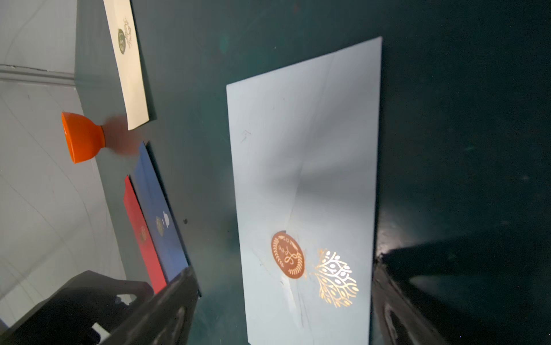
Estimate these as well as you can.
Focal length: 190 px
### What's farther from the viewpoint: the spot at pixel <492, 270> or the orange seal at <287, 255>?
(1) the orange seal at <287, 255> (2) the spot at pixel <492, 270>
1

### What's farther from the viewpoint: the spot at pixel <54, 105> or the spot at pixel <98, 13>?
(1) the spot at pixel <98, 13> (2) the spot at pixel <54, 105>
2

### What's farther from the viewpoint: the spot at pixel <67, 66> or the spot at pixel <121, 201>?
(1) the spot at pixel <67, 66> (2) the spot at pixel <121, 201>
1

